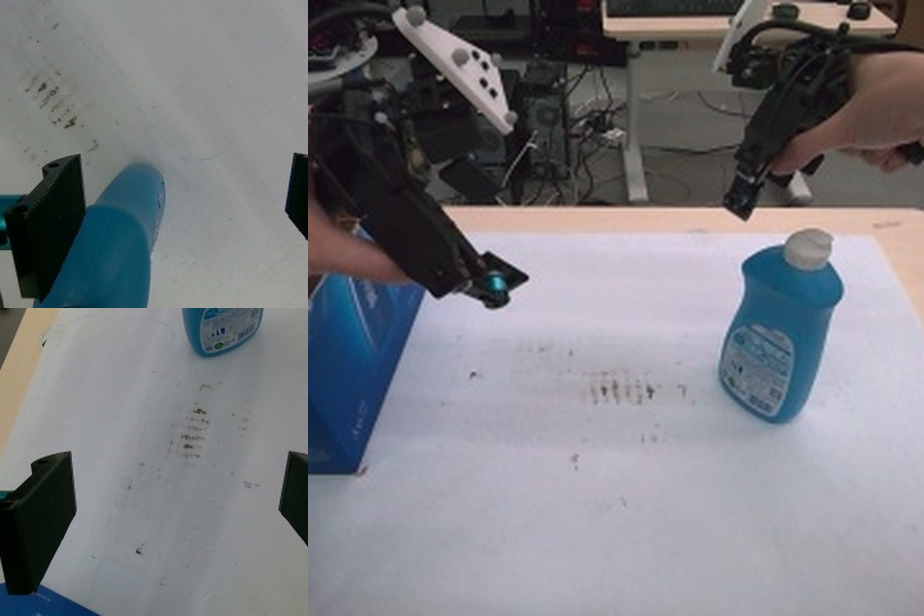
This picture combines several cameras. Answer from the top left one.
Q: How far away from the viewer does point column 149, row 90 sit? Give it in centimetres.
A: Looks like 27.2 centimetres.
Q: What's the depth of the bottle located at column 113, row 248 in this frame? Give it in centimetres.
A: I'd estimate 12.4 centimetres.
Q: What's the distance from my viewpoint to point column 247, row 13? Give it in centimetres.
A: 25.8 centimetres or so.
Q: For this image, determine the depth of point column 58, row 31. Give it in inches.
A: Maybe 10.7 inches.
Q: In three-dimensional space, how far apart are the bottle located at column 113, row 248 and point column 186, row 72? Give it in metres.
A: 0.194 metres or so.
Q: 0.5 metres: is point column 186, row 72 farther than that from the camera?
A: No
